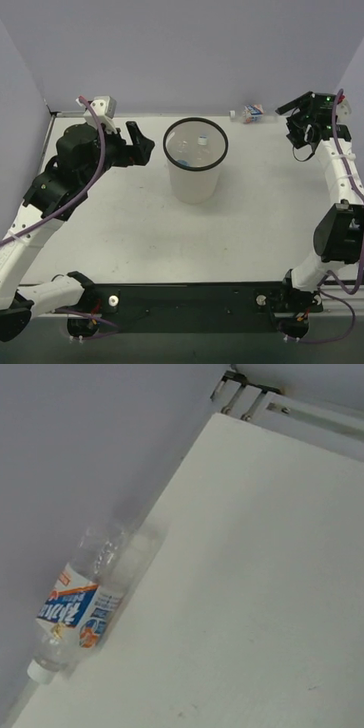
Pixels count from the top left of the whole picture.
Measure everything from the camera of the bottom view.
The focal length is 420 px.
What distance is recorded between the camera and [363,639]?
0.320 metres

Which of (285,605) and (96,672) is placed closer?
(285,605)

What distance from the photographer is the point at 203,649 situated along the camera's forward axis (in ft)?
1.289

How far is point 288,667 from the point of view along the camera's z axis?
0.345m

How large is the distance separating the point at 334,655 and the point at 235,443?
216 millimetres

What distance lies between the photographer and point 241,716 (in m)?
0.357

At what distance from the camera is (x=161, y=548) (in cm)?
44.8

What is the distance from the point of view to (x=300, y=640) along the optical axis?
34.5 cm

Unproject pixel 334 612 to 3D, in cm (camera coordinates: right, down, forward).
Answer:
(11.4, 5.1, 33.6)

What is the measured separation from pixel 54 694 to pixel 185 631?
20.9cm

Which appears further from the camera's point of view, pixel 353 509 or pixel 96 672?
pixel 96 672

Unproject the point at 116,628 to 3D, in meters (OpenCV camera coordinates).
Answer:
(-0.074, 0.093, 0.463)

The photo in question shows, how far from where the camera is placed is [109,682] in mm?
451

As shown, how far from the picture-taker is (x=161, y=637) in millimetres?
423

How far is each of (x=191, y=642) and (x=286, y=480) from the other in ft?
0.567

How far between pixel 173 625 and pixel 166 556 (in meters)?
0.072

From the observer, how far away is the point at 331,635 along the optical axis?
0.333m

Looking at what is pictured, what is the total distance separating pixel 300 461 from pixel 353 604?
130mm

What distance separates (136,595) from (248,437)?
200 millimetres

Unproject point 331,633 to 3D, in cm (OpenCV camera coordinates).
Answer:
(11.2, 6.6, 33.3)
